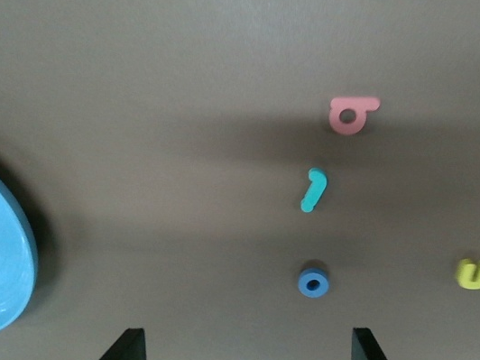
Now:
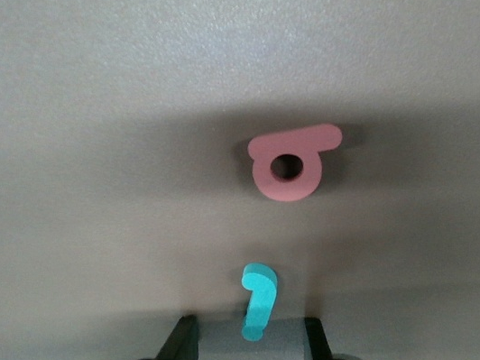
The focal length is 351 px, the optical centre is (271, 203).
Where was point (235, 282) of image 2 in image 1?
[302, 177]
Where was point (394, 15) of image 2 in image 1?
[418, 48]
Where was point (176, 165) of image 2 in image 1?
[288, 104]
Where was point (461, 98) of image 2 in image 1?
[443, 96]
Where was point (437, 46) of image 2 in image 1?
[436, 67]
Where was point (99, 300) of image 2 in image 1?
[222, 175]
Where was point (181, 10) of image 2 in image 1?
[313, 24]
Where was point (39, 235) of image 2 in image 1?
[199, 130]
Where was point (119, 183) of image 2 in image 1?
[254, 109]
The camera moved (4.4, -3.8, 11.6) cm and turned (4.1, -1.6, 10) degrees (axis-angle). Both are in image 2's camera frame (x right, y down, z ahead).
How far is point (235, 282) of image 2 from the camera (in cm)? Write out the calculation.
In image 1: (302, 177)
Lens distortion: small
With the camera's turn undone = (302, 177) rotated by (-4.1, 1.6, -10) degrees = (309, 196)
Disparity in y = 196 - 282 = -86 px
Pixels from centre = 196 - 203 = -7 px
Depth = (focal length * move down - pixels from centre * move ahead) / disparity = (351 * (-3.8) - (-7) * 11.6) / (-86) = (-1333.8 - (-81.2)) / (-86) = -1252.6 / (-86) = 14.6 cm
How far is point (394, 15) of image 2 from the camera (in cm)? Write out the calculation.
In image 1: (418, 48)
Lens distortion: small
With the camera's turn undone = (418, 48) rotated by (-4.1, 1.6, -10) degrees = (398, 52)
Disparity in y = 52 - 15 = 37 px
Pixels from centre = 52 - 203 = -151 px
Depth = (focal length * move down - pixels from centre * move ahead) / disparity = (351 * (-3.8) - (-151) * 11.6) / 37 = (-1333.8 - (-1751.6)) / 37 = 417.8 / 37 = 11.3 cm
